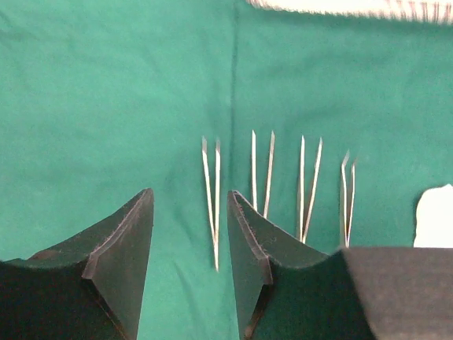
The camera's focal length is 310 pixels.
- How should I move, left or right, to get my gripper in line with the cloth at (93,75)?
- left
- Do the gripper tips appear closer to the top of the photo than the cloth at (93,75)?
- no
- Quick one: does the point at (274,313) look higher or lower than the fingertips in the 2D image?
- lower
